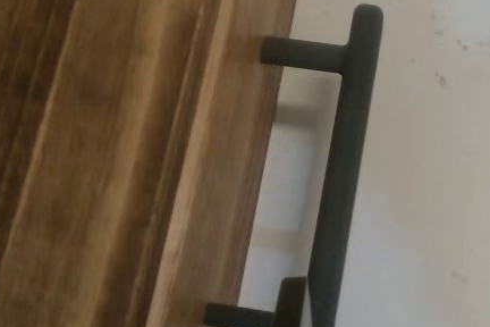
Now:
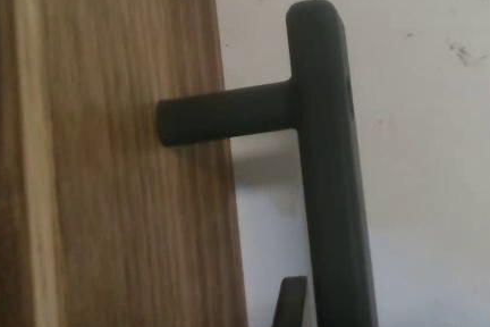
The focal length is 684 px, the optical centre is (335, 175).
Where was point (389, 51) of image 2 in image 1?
[397, 67]
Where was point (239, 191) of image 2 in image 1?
[277, 126]
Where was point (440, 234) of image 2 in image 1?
[399, 184]
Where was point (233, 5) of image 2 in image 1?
[306, 12]
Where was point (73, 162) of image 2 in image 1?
[236, 36]
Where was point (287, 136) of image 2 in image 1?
[318, 101]
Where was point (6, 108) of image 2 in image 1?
out of view
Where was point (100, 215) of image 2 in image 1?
[235, 72]
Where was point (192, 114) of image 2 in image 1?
[284, 49]
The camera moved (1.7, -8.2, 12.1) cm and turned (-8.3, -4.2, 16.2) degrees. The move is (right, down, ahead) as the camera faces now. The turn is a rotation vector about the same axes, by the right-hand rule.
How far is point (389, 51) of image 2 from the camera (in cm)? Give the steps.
Match in image 1: (397, 67)
Lens distortion: small
Corrected for the turn = (397, 67) rotated by (8.3, 4.2, -16.2) degrees = (402, -59)
Disparity in y = -59 - 51 = -110 px
Pixels from centre = -59 - 175 = -234 px
Depth = (focal length * move down - pixels from centre * move ahead) / disparity = (684 * (-8.2) - (-234) * 12.1) / (-110) = (-5608.8 - (-2831.4)) / (-110) = -2777.4 / (-110) = 25.2 cm
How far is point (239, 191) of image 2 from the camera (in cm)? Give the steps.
Match in image 1: (277, 126)
Lens distortion: small
Corrected for the turn = (277, 126) rotated by (8.3, 4.2, -16.2) degrees = (300, 38)
Disparity in y = 38 - 191 = -153 px
Pixels from centre = 38 - 175 = -137 px
Depth = (focal length * move down - pixels from centre * move ahead) / disparity = (684 * (-8.2) - (-137) * 12.1) / (-153) = (-5608.8 - (-1657.7)) / (-153) = -3951.1 / (-153) = 25.8 cm
